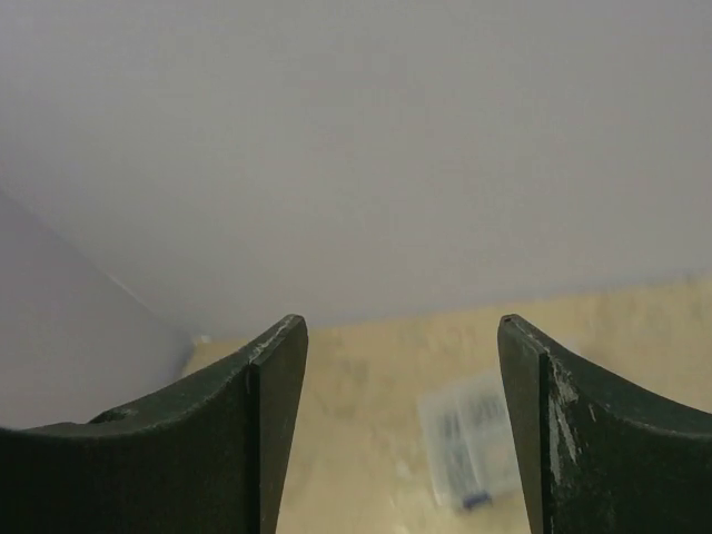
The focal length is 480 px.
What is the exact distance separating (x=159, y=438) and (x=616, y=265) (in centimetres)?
60.8

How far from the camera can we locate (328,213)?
650 mm

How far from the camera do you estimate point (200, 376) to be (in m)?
0.11

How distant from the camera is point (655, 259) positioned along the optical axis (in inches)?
21.26

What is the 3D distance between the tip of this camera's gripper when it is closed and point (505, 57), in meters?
0.38

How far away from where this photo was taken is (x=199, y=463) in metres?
0.08

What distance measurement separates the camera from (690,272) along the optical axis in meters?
0.54

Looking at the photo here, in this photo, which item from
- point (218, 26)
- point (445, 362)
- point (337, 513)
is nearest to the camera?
point (218, 26)

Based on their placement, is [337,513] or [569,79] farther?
[337,513]

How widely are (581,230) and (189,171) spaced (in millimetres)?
509

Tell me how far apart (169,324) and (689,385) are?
2.994ft

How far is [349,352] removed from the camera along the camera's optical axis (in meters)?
0.77

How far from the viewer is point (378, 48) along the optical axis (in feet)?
1.52

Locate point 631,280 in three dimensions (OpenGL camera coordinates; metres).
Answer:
(0.348, -0.018, -0.576)

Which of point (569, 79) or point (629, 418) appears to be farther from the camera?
point (569, 79)

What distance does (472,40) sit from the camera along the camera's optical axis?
43.0 cm

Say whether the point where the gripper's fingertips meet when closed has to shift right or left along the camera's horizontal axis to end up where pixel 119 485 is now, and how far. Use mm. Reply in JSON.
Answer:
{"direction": "left", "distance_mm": 41}

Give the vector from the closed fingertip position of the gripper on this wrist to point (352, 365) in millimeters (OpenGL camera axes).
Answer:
(-18, -124, -602)

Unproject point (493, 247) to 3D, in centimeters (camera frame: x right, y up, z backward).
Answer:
(17.7, 2.5, -60.7)

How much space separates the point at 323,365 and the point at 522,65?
534mm

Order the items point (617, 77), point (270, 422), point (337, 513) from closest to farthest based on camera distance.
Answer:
point (270, 422) < point (617, 77) < point (337, 513)

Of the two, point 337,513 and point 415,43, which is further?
point 337,513

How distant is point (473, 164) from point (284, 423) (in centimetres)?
45.2

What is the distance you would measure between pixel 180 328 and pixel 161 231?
302mm

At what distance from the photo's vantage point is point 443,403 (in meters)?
0.57

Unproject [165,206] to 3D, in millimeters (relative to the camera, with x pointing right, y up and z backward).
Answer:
(-278, 89, -744)

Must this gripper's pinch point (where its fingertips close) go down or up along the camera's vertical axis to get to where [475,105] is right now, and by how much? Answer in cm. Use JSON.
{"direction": "up", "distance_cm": 18.9}
